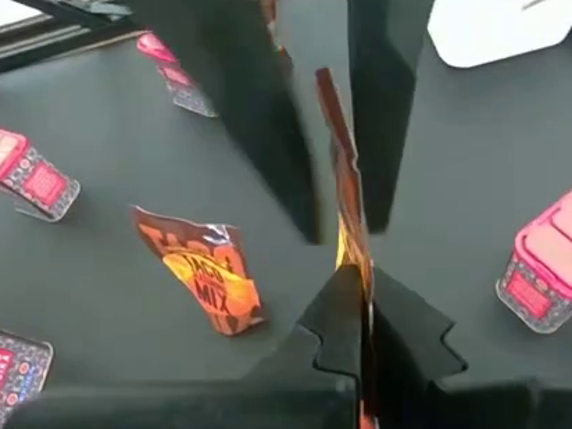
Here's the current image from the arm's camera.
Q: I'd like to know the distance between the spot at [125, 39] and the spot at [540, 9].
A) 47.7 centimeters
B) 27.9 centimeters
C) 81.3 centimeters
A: A)
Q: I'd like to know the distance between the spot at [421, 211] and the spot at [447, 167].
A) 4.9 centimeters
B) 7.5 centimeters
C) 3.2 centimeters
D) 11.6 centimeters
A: A)
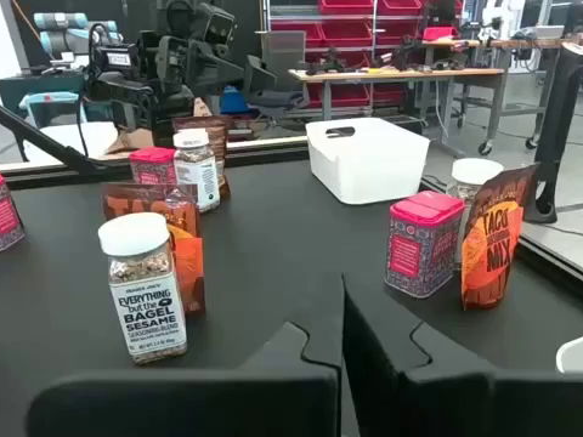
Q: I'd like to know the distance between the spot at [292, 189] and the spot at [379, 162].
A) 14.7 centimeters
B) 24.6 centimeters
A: A)
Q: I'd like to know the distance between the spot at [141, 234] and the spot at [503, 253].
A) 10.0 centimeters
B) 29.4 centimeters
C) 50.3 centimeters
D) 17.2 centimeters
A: B)
